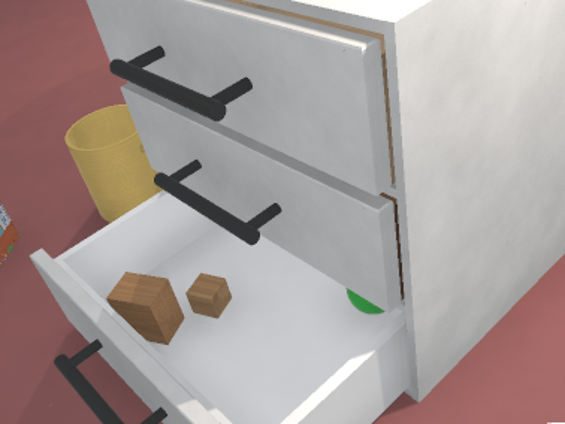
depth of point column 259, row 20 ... 32.1 centimetres.
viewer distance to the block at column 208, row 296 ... 51.7 centimetres.
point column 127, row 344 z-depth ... 41.6 centimetres.
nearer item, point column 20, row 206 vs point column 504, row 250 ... Point column 504, row 250.
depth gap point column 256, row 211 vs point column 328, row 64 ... 14.9 centimetres.
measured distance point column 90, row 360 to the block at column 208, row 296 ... 12.1 centimetres.
